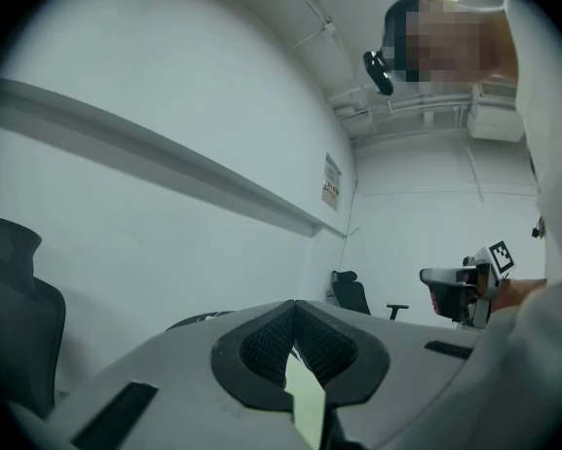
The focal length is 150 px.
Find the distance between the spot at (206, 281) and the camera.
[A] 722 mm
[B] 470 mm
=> A
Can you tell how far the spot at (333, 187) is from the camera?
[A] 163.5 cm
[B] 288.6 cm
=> A
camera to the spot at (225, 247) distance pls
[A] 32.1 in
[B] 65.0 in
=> A
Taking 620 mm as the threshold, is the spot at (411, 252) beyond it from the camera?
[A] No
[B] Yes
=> B
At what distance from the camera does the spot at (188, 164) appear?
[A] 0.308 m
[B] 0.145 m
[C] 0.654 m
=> C
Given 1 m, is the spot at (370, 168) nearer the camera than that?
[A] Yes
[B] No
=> B
